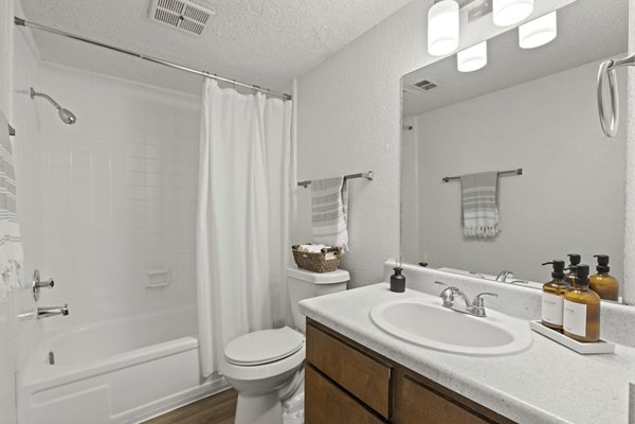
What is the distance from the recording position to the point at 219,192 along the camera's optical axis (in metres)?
1.87

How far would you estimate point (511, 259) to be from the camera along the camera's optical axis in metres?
1.08

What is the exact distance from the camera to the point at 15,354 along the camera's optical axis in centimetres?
128

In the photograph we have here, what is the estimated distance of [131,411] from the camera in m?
1.57

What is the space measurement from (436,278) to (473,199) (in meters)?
0.38

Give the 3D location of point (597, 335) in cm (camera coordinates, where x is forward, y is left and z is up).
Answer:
(74, -72, -32)

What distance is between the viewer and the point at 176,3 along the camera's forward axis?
1411 millimetres

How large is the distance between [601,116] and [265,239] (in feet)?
5.81

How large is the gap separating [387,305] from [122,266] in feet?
7.10

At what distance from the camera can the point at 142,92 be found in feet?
7.68

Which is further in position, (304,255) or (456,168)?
(304,255)

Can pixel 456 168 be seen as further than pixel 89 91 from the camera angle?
No

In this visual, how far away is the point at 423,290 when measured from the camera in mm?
1316

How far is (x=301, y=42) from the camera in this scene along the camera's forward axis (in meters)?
1.77

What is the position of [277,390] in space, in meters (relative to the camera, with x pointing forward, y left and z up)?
(1.51, 0.21, -0.94)

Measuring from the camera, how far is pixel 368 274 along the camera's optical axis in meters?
1.65

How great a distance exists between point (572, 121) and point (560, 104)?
7cm

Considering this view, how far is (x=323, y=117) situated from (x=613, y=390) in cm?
184

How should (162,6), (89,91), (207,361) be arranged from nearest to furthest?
1. (162,6)
2. (207,361)
3. (89,91)

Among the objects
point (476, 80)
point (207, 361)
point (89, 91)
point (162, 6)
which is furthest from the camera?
point (89, 91)

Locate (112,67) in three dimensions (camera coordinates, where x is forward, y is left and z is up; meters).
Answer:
(2.05, 1.47, 1.04)

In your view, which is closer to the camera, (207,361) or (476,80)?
(476,80)

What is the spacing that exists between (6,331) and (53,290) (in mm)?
1059
